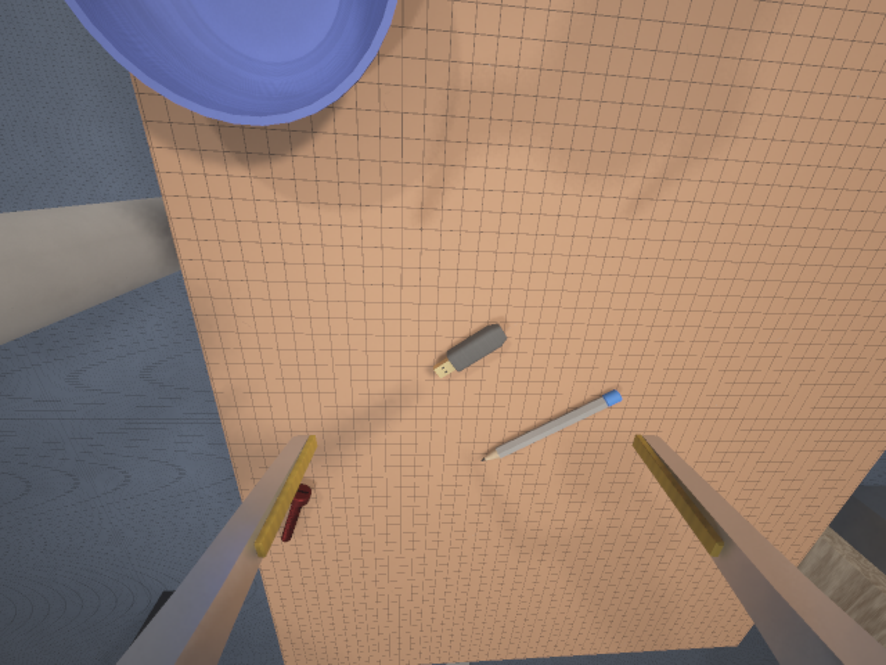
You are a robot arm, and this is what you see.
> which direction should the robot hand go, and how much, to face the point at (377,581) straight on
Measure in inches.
left: 2.8, down: 10.4
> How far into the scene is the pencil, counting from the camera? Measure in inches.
9.8
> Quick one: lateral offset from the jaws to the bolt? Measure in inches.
left: 4.5
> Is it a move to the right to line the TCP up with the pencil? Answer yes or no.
Yes.
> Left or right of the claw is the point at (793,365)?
right
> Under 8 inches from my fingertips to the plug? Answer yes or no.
Yes.
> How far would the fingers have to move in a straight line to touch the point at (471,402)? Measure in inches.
5.4
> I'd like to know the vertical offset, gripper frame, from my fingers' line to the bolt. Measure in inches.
down: 5.6
